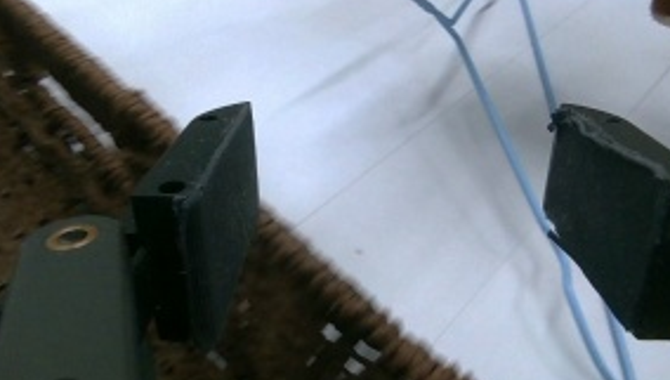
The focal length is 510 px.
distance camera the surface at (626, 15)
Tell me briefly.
In this image, the depth of the surface at (626, 15) is roughly 43.7 cm.
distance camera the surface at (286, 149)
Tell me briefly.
In this image, the depth of the surface at (286, 149) is roughly 30.5 cm.
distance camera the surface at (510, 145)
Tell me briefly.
In this image, the depth of the surface at (510, 145) is roughly 32.6 cm.
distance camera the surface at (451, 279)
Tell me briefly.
In this image, the depth of the surface at (451, 279) is roughly 26.2 cm.
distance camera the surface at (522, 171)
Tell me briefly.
In this image, the depth of the surface at (522, 171) is roughly 31.2 cm.
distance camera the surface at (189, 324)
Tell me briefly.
In this image, the depth of the surface at (189, 324) is roughly 8.5 cm.
